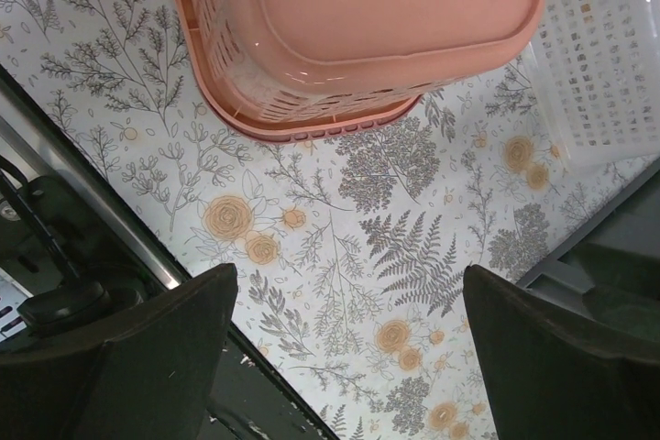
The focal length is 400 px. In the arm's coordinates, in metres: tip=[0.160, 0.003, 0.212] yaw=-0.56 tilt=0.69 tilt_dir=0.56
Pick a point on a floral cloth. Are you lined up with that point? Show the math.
Floral cloth: at (350, 220)
Where the gripper would land if it went straight down: (271, 186)
Error right in the image ~ 0.072 m
Error up in the image ~ -0.036 m
Image right, in the arm's axes = (cos(yaw), sin(yaw)) = (cos(-0.56), sin(-0.56)) = (0.847, -0.531)
Image up, in the arm's axes = (-sin(yaw), cos(yaw)) = (0.531, 0.847)
Move = error right * image right + error up * image up = 0.072 * (0.847, -0.531) + (-0.036) * (0.531, 0.847) = (0.042, -0.069) m
New position = tip + move = (0.160, 0.003) + (0.042, -0.069) = (0.202, -0.066) m
Distance to move = sqrt(0.042**2 + (-0.069)**2) = 0.081 m
Lined up (within 0.02 m)? 0.081 >= 0.02, so no
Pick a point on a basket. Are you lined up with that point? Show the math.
Basket: at (633, 63)
Where the gripper would land if it went straight down: (271, 186)
Error right in the image ~ 0.300 m
Error up in the image ~ 0.105 m
Image right, in the arm's axes = (cos(yaw), sin(yaw)) = (cos(-0.56), sin(-0.56)) = (0.847, -0.531)
Image up, in the arm's axes = (-sin(yaw), cos(yaw)) = (0.531, 0.847)
Move = error right * image right + error up * image up = 0.300 * (0.847, -0.531) + 0.105 * (0.531, 0.847) = (0.310, -0.070) m
New position = tip + move = (0.160, 0.003) + (0.310, -0.070) = (0.470, -0.067) m
Distance to move = sqrt(0.310**2 + (-0.070)**2) = 0.318 m
Lined up (within 0.02 m)? 0.318 >= 0.02, so no
